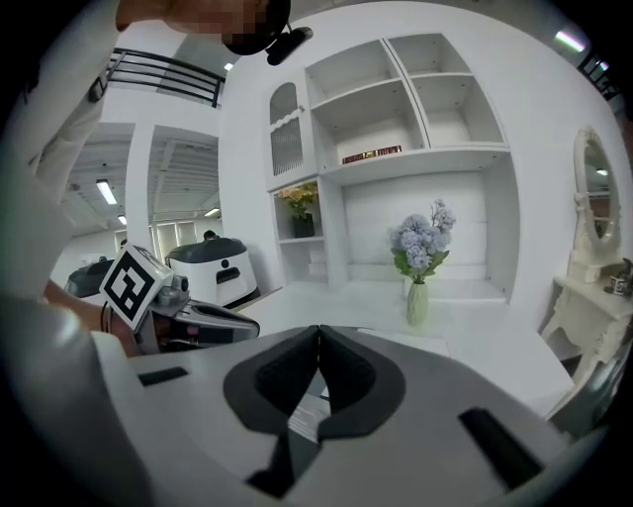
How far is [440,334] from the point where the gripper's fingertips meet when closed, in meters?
0.405

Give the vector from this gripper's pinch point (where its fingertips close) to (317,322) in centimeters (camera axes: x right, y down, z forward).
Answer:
(0.4, 16.6, 34.7)

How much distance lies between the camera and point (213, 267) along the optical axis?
0.782m

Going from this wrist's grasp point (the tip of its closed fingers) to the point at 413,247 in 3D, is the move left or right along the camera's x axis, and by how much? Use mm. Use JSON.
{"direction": "right", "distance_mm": 189}

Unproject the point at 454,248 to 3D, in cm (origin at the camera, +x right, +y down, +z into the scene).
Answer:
(61.1, -2.6, 53.9)

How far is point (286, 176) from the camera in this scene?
24.09 inches

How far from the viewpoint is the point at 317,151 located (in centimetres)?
54.3

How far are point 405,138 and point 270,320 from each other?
3.178 feet

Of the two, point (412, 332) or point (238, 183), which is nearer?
point (412, 332)

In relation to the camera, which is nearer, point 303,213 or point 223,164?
point 303,213

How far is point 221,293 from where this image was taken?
81.9 centimetres

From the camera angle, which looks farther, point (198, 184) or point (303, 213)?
point (198, 184)

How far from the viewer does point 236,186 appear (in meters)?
1.236

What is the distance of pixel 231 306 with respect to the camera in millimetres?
863

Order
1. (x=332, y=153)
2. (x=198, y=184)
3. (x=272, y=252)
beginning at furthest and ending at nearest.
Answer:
(x=198, y=184)
(x=272, y=252)
(x=332, y=153)

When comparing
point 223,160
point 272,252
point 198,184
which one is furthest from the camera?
point 198,184

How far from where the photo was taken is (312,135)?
51.2 cm

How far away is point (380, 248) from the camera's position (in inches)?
28.10

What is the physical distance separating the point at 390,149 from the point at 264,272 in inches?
46.84

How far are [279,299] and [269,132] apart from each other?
0.829 m

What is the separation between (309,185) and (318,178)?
5.4cm

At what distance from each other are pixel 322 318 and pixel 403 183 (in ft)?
2.203

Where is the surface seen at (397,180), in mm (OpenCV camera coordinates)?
(366, -343, 616)

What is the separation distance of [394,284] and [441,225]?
45.8 centimetres

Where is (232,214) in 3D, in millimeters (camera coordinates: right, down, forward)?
(-858, -392, 1347)

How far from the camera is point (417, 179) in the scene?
56.7 cm

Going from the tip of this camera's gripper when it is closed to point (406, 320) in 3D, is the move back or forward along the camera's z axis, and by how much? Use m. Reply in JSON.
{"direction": "forward", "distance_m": 0.283}
